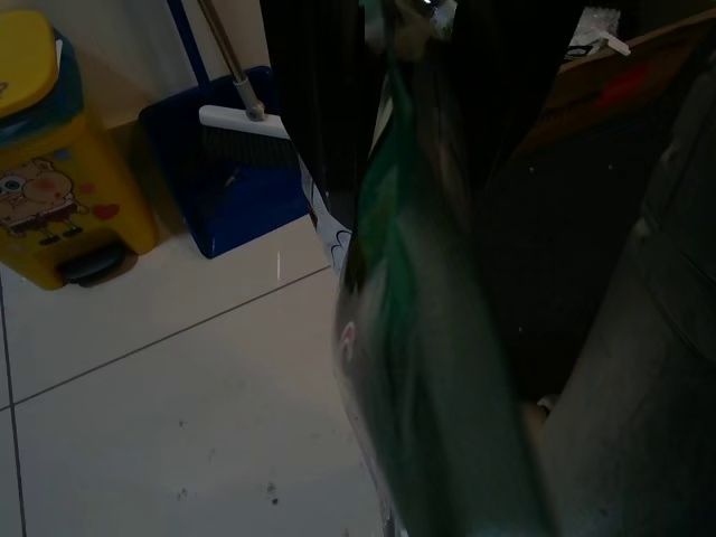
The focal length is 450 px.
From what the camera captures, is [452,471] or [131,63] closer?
[452,471]

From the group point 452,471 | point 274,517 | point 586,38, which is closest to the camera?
point 452,471

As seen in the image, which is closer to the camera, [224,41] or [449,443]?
[449,443]

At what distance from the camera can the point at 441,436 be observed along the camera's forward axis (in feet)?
0.201

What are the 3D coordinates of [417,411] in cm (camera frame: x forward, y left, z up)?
(6.4, -0.8, -1.9)

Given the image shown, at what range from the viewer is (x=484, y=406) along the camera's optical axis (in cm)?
6.1

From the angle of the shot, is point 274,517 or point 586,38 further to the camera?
point 586,38

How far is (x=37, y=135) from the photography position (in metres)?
0.477

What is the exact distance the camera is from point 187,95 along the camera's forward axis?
76.4cm

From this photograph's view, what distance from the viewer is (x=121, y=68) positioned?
0.744 m

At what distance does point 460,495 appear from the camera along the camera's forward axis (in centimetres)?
5.9

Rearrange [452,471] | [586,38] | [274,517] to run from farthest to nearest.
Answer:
[586,38] > [274,517] > [452,471]

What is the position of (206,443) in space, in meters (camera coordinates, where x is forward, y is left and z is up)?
(0.546, 0.190, -0.204)

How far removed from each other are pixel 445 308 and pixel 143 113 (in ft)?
2.750

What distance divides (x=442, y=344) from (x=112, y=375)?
654 millimetres

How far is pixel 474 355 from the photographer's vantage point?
64 mm

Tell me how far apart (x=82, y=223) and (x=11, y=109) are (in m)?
0.193

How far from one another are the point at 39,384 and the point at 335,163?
2.286ft

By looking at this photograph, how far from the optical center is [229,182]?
783mm

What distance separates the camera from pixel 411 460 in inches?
2.53

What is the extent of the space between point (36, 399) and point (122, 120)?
49.1 cm

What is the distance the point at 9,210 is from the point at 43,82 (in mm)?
175

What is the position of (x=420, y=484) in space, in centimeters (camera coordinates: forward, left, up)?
(6.3, -0.9, -2.9)
